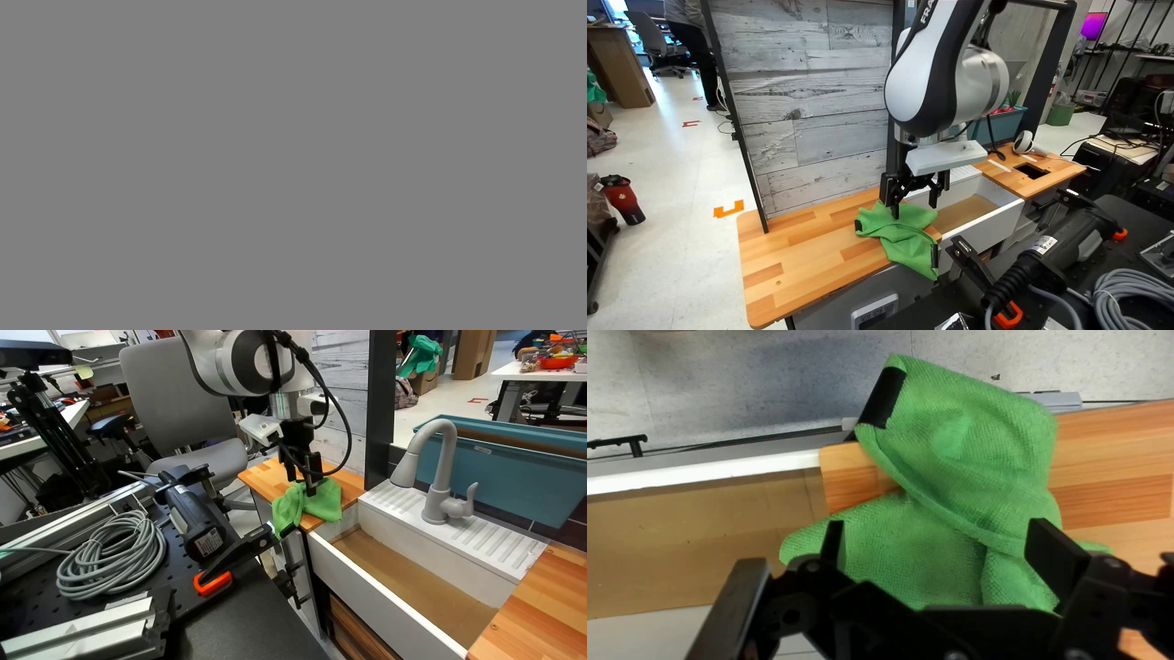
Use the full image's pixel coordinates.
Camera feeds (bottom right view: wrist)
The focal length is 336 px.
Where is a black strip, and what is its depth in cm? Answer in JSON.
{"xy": [882, 397], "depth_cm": 23.1}
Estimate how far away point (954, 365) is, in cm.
78.5
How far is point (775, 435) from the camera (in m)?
0.83
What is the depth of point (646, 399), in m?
0.82
